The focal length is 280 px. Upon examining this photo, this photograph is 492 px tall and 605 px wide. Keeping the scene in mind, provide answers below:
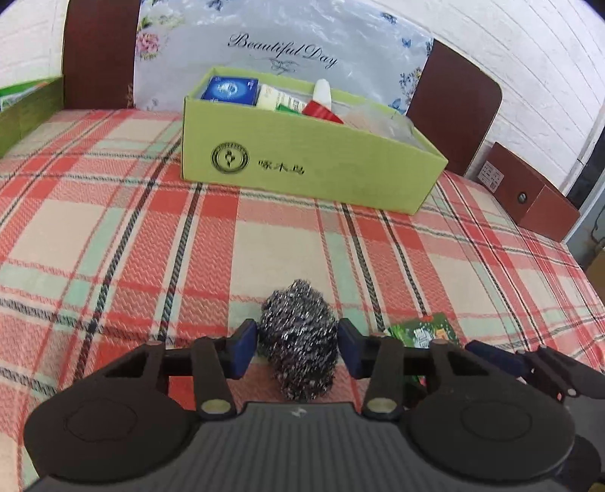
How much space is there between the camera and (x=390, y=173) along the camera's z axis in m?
0.276

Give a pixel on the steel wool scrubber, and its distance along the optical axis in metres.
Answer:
(301,341), 0.132 metres

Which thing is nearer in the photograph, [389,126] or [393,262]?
[393,262]

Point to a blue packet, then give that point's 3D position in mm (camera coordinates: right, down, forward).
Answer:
[231,89], at (-73, -180, 259)

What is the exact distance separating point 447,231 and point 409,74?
0.280m

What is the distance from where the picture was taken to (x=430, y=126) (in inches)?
17.86

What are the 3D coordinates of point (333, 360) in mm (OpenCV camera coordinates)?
(17, 52, 134)

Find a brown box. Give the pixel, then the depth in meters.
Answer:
(529, 197), 0.405 meters

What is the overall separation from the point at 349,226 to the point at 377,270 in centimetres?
5.6

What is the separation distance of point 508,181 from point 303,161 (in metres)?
0.490

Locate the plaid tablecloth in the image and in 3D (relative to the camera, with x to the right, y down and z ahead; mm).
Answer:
(114, 242), at (-145, -11, 186)

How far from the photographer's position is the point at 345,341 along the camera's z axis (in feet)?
0.398

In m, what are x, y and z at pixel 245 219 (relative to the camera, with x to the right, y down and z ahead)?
(-0.047, -0.033, 0.243)

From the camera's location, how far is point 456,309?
0.780 feet

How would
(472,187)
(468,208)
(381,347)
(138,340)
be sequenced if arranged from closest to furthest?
1. (381,347)
2. (138,340)
3. (468,208)
4. (472,187)

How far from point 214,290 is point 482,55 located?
61.4cm

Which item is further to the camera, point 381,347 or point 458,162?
point 458,162

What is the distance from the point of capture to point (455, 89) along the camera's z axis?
39.7 cm

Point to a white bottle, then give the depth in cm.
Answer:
(322,93), 32.2 cm

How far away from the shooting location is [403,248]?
27.7 cm

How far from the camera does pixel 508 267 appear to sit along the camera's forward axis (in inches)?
13.06

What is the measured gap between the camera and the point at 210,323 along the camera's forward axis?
0.551 ft
